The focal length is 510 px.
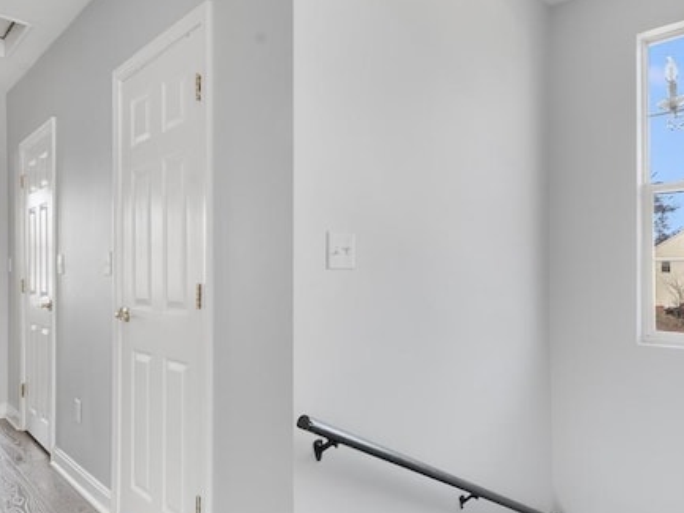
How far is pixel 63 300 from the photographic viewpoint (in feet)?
10.4

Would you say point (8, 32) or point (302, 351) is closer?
point (302, 351)

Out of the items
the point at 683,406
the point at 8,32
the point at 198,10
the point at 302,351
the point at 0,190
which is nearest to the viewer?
the point at 302,351

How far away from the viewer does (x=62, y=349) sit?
10.4 ft

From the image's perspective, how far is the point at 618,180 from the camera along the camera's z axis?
2615 millimetres

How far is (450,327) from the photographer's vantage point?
2.17 m

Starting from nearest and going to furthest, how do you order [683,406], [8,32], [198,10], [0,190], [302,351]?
[302,351], [198,10], [683,406], [8,32], [0,190]

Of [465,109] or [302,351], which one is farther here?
[465,109]

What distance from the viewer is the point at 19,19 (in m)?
3.10

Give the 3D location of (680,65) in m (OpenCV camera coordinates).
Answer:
(1.68, -0.95, 2.57)

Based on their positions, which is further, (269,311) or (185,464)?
(185,464)

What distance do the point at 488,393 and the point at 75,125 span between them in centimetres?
280

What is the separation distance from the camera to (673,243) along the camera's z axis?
8.33 feet

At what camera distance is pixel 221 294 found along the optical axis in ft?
6.10

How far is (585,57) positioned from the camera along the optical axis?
2.74 metres

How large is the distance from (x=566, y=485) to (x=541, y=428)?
343mm

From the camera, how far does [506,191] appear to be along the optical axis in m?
2.52

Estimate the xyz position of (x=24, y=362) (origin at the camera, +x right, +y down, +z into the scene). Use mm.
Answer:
(-2463, 822, 3868)

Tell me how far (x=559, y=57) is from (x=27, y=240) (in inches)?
153

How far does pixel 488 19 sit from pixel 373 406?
73.5 inches

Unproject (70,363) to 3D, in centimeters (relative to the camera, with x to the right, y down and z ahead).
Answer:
(-167, 66, 307)

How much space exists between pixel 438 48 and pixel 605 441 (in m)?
2.13

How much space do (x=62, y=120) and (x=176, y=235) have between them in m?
1.72
